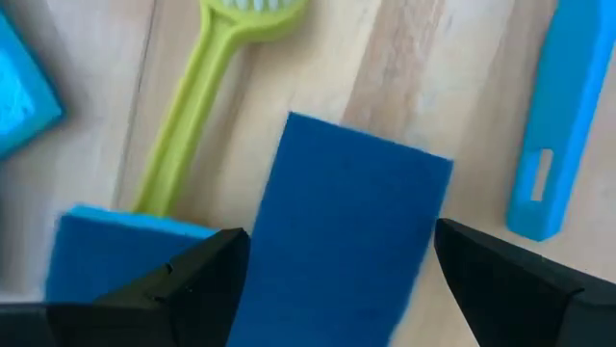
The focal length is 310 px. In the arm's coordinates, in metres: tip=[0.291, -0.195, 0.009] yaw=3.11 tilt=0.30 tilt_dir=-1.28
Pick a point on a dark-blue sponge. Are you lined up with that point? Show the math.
Dark-blue sponge: pixel (347, 231)
Where the gripper would land: (339, 231)
Gap right in the image ≈ 0.003 m
Gap up in the image ≈ 0.000 m
Image right, in the arm's axes = (cos(yaw), sin(yaw)) = (cos(3.11), sin(3.11)) = (-1.000, 0.032)
Image up, in the arm's axes = (-sin(yaw), cos(yaw)) = (-0.032, -1.000)
Move = gap right * image right + gap up * image up = 0.003 * (-1.000, 0.032) + 0.000 * (-0.032, -1.000) = (-0.003, 0.000) m
Target = tip + move = (0.291, -0.195) + (-0.003, 0.000) = (0.288, -0.195) m
Distance to move = sqrt((-0.003)^2 + 0.000^2) = 0.003 m
Lined up (within 0.02 m)? 0.003 < 0.02, so yes
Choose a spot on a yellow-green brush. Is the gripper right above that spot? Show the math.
Yellow-green brush: pixel (192, 115)
Where the gripper would land: (339, 231)
Gap right in the image ≈ -0.057 m
Gap up in the image ≈ 0.043 m
Image right, in the arm's axes = (cos(yaw), sin(yaw)) = (cos(3.11), sin(3.11)) = (-1.000, 0.032)
Image up, in the arm's axes = (-sin(yaw), cos(yaw)) = (-0.032, -1.000)
Move = gap right * image right + gap up * image up = -0.057 * (-1.000, 0.032) + 0.043 * (-0.032, -1.000) = (0.056, -0.045) m
Target = tip + move = (0.291, -0.195) + (0.056, -0.045) = (0.347, -0.240) m
Distance to move = sqrt(0.056^2 + (-0.045)^2) = 0.072 m
Lined up (within 0.02 m)? 0.072 >= 0.02, so no
